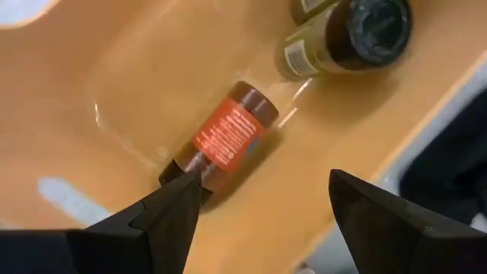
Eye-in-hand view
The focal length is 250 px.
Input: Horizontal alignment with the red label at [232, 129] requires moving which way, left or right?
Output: left
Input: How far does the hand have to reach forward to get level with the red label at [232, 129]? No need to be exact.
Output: 3 in
